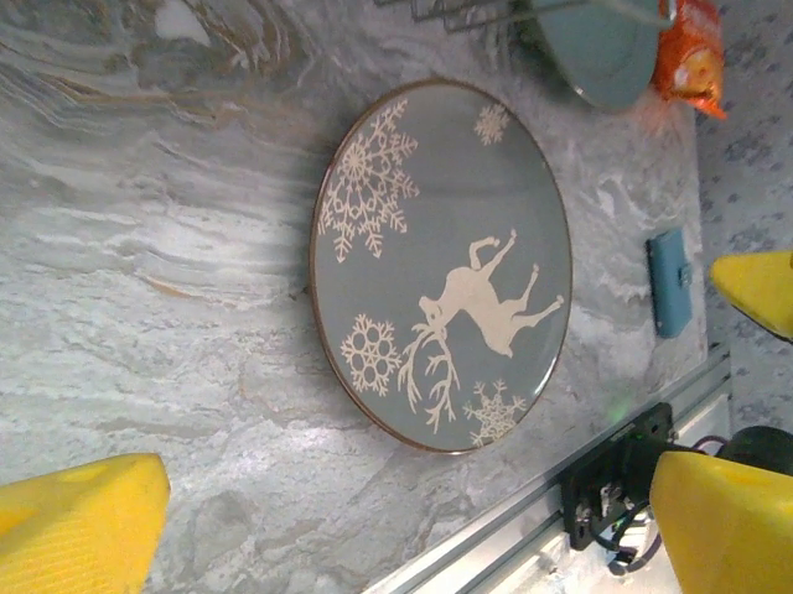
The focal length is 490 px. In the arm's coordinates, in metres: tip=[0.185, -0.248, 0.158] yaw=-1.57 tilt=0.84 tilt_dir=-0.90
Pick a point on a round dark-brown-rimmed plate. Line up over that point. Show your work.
Round dark-brown-rimmed plate: at (441, 265)
Where the gripper would land: (179, 391)
Error right in the picture ≈ 0.144 m
Error up in the picture ≈ 0.062 m
Picture right, in the arm's axes = (cos(yaw), sin(yaw)) = (cos(-1.57), sin(-1.57)) = (0.001, -1.000)
Picture up, in the arm's axes = (-sin(yaw), cos(yaw)) = (1.000, 0.001)
Move = error right × picture right + error up × picture up = 0.144 × (0.001, -1.000) + 0.062 × (1.000, 0.001) = (0.062, -0.144) m
Target = tip + move = (0.185, -0.248) + (0.062, -0.144) = (0.247, -0.392) m
Distance to move = √(0.062² + (-0.144)²) = 0.157 m
Lined up before moving (within 0.02 m)? 0.157 ≥ 0.02, so no
